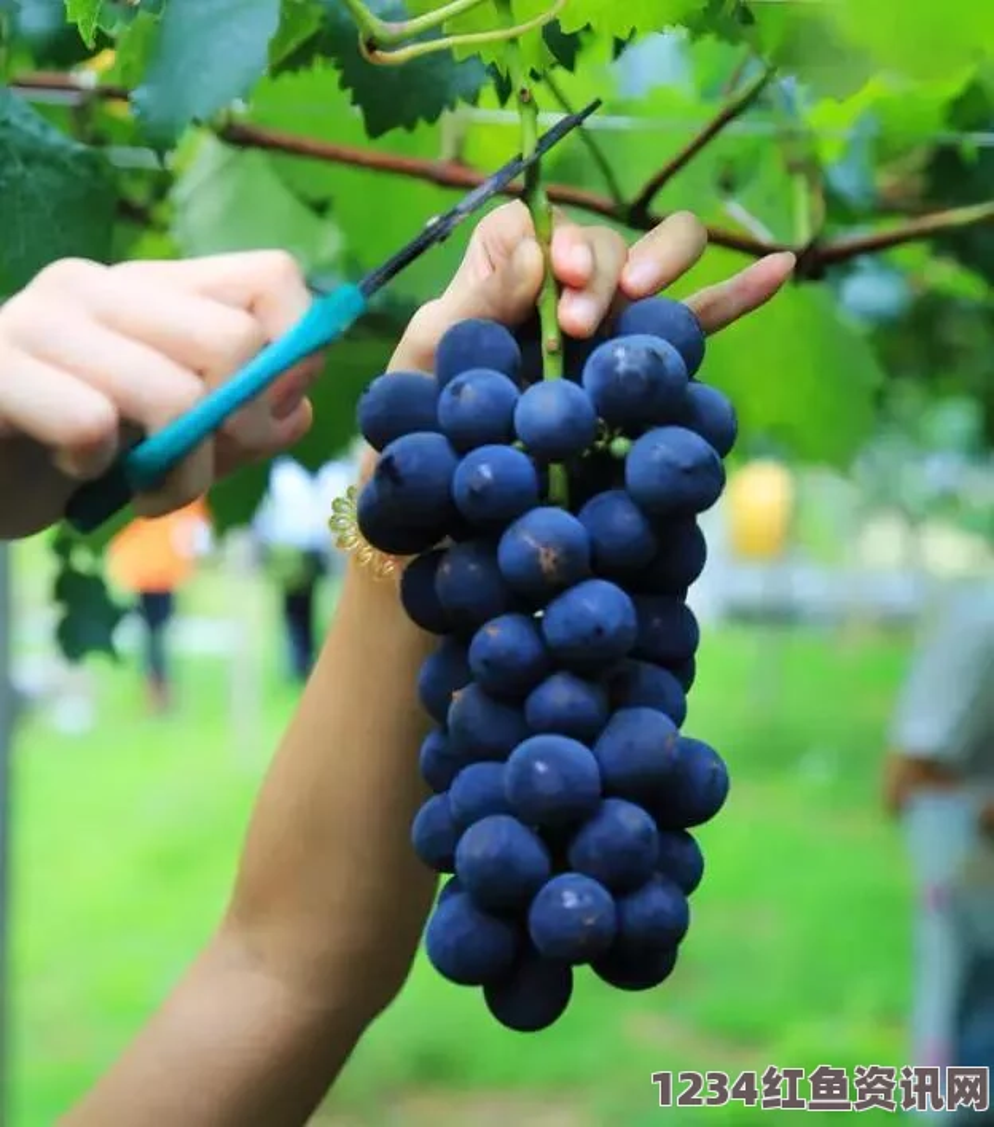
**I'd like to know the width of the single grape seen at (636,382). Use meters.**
0.025 m

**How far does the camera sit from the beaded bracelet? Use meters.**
0.723 m

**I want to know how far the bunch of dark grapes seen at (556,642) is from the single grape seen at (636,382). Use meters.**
0.068 m

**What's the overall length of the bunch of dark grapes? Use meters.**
0.170 m

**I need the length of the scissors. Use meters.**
0.169 m

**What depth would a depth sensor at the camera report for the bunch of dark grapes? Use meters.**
0.626 m

